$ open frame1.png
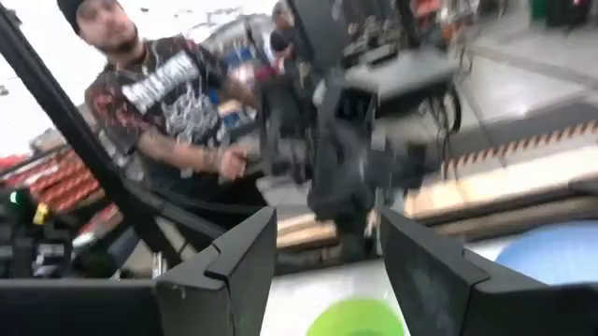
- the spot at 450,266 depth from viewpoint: 0.066 m
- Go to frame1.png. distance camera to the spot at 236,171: 0.833 m
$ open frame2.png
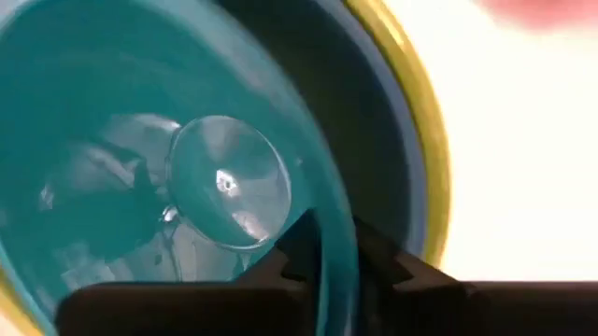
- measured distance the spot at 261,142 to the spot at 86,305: 0.100 m
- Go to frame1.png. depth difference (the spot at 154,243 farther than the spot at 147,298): 0.486 m
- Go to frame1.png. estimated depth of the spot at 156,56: 0.856 m
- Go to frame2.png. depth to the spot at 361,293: 0.079 m
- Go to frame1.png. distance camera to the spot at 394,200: 0.319 m
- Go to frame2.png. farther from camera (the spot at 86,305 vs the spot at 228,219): the spot at 228,219
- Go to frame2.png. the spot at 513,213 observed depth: 0.152 m
